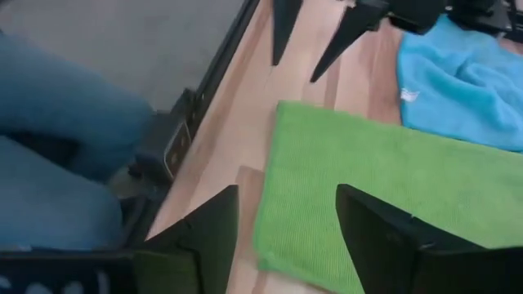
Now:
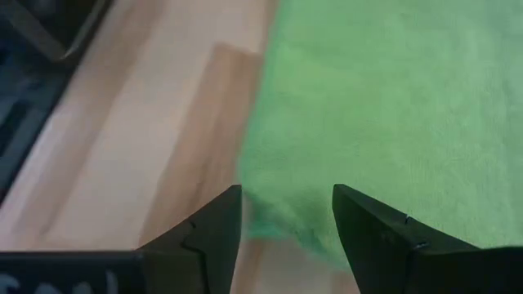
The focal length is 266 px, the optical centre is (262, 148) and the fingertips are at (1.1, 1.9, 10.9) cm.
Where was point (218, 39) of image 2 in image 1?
[241, 163]
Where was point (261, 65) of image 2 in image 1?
[264, 177]
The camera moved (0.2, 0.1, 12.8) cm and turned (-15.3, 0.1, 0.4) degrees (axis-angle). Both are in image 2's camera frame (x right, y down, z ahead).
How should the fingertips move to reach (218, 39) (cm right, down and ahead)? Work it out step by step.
In image 1: (241, 163)
Lens distortion: small
With the camera's turn undone = (241, 163) rotated by (15.3, -0.1, -0.4) degrees = (240, 91)
Shift in y = 91 - 39 = 52 px
Pixels from centre = 91 - 148 = -57 px
Depth = (focal length * move down - pixels from centre * move ahead) / shift = (266 * 0.1 - (-57) * 12.8) / 52 = (26.6 - (-729.6)) / 52 = 756.2 / 52 = 14.5 cm
Right of the camera = (x - centre x) * depth / focal length = (218 - 262) * 14.5 / 266 = -2.4 cm
Down from the camera = (y - centre y) * depth / focal length = (39 - 148) * 14.5 / 266 = -5.9 cm
Offset = (right, down, depth) - fingertips = (-2.4, -5.9, 14.5) - (1.1, 1.9, 10.9) = (-3.5, -7.8, 3.6) cm
Between the fingers? no
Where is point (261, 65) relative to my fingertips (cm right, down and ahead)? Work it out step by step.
In image 1: (264, 177)
Lens distortion: small
With the camera's turn undone = (264, 177) rotated by (15.3, -0.1, -0.4) degrees = (263, 105)
Shift in y = 105 - 65 = 40 px
Pixels from centre = 105 - 148 = -43 px
Depth = (focal length * move down - pixels from centre * move ahead) / shift = (266 * 0.1 - (-43) * 12.8) / 40 = (26.6 - (-550.4)) / 40 = 577 / 40 = 14.4 cm
Right of the camera = (x - centre x) * depth / focal length = (261 - 262) * 14.4 / 266 = -0.1 cm
Down from the camera = (y - centre y) * depth / focal length = (65 - 148) * 14.4 / 266 = -4.5 cm
Offset = (right, down, depth) - fingertips = (-0.1, -4.5, 14.4) - (1.1, 1.9, 10.9) = (-1.2, -6.4, 3.5) cm
Between the fingers? no
